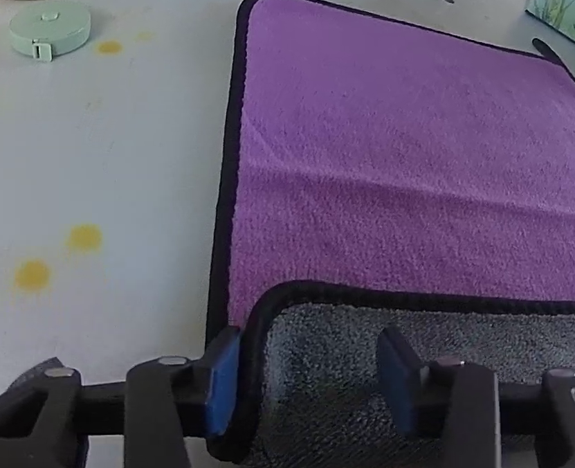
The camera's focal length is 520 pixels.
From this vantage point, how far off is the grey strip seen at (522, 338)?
185 mm or so.
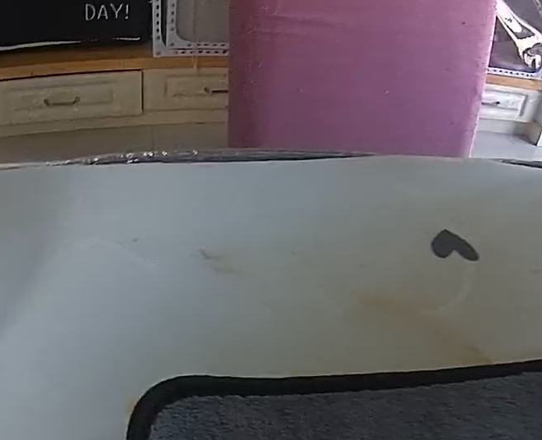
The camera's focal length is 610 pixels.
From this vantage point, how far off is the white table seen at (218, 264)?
293 mm or so.
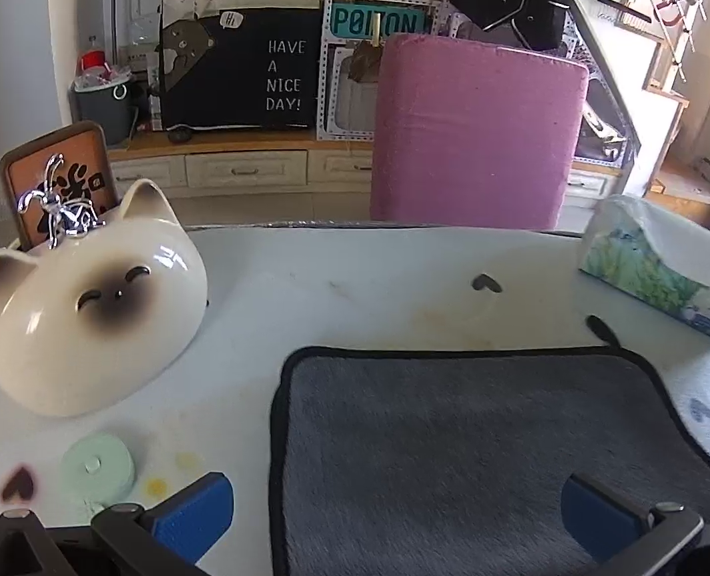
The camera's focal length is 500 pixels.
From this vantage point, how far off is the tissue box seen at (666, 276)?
398 mm or so.
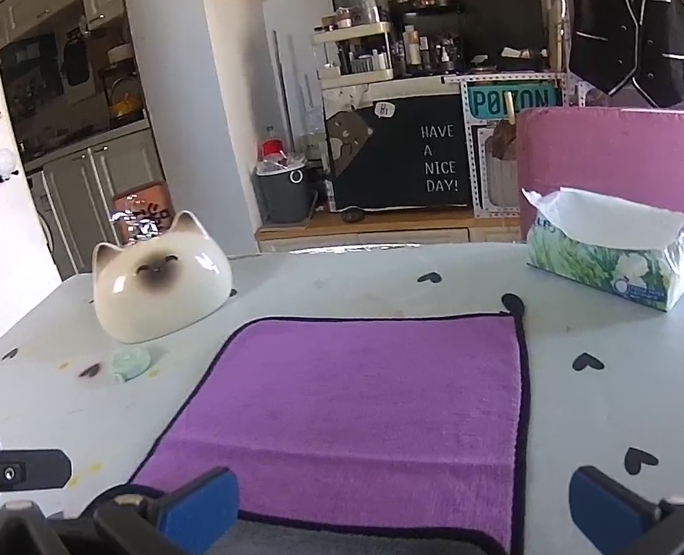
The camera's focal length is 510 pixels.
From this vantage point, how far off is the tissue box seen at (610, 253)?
437 mm or so.
